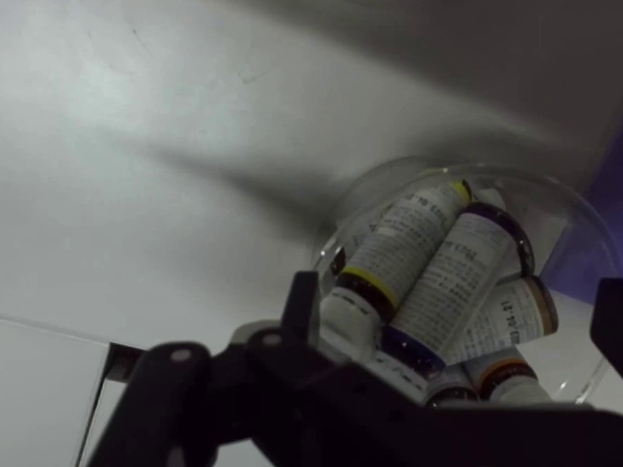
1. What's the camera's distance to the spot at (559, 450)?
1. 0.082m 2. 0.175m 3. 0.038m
1
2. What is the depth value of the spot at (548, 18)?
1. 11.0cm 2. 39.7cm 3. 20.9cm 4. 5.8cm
3
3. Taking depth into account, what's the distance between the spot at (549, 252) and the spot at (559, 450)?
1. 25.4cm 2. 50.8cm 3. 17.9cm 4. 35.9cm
3
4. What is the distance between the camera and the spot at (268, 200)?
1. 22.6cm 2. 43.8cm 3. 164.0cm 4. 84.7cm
1
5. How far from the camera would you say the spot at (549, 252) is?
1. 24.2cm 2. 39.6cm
1
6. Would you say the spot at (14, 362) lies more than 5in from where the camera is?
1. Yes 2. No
1
